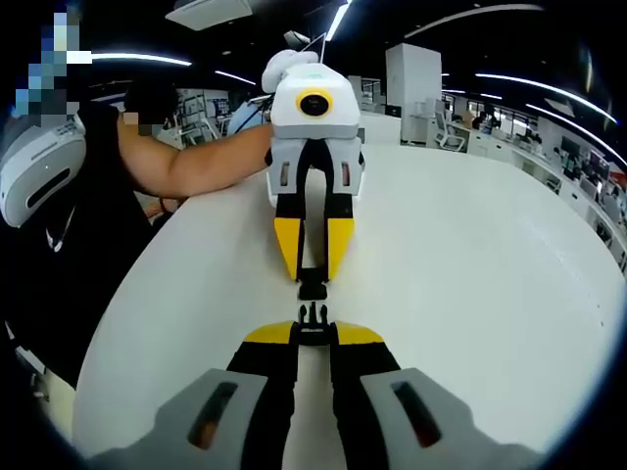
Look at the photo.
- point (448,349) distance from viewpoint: 10.1 centimetres
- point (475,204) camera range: 25.7 centimetres
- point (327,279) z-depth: 16.0 centimetres
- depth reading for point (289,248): 16.3 centimetres
